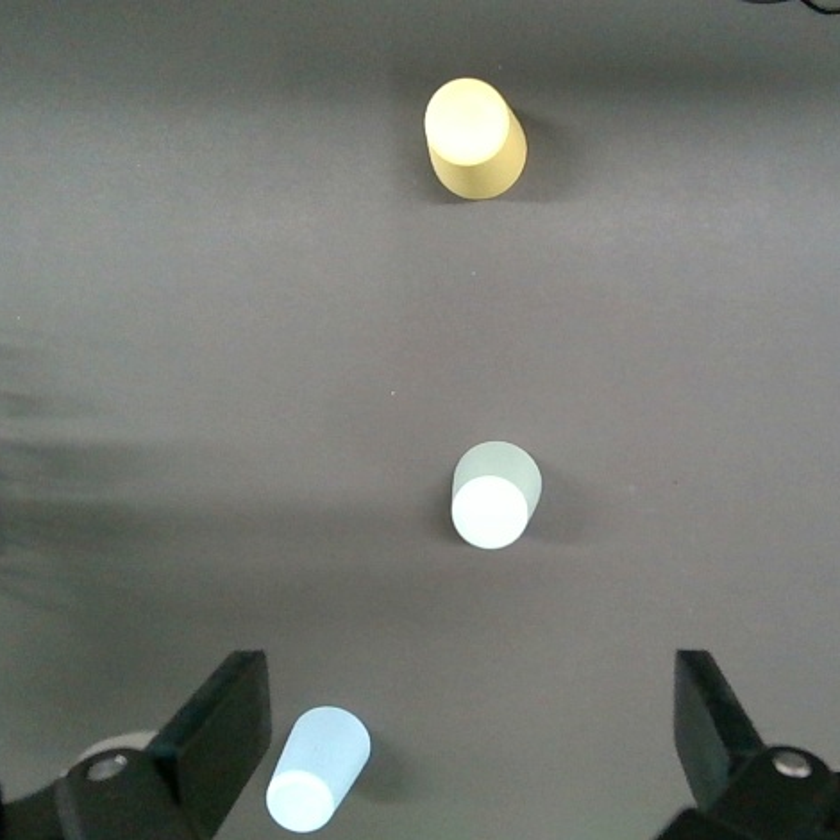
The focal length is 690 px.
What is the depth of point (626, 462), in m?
0.586
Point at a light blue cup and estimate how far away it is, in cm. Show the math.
Position in the image: (315, 769)
Edges: (282, 752), (350, 787)
Apparent size = √((350 − 282)² + (787 − 752)²) = 76 px
Physical size ≈ 6.6 cm
Depth = focal length × physical size / apparent size = 690 × 6.6 / 76 = 59.9 cm
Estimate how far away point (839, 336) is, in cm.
55.8
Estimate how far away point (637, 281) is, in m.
0.558
